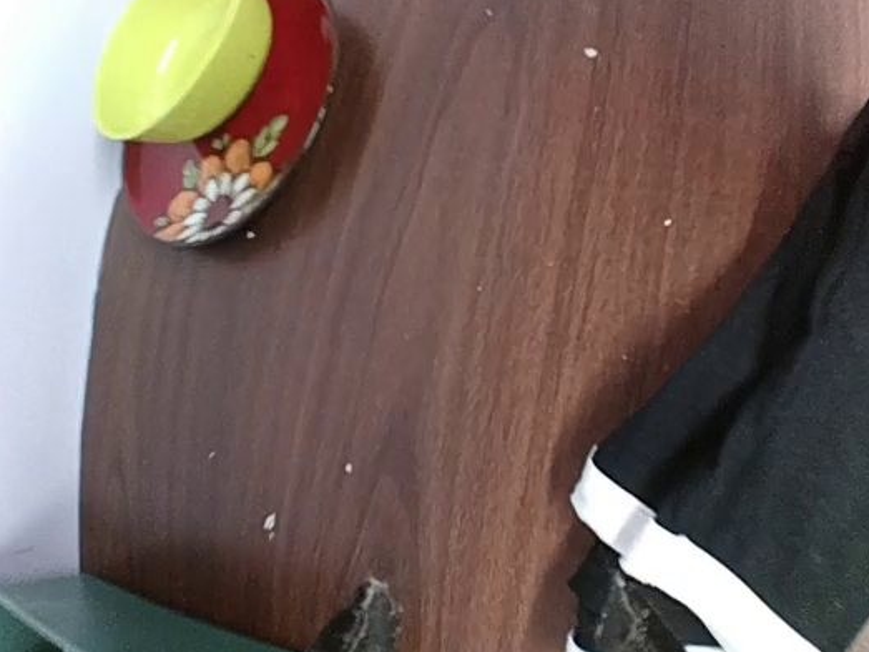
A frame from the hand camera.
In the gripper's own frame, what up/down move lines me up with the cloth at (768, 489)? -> 2.2 centimeters down
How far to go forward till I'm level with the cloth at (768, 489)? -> 5.5 centimeters
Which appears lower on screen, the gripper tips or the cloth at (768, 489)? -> the gripper tips
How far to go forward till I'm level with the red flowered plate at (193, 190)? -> 20.4 centimeters
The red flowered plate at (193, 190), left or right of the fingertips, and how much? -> 16.0 centimeters left
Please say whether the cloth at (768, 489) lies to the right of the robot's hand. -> yes
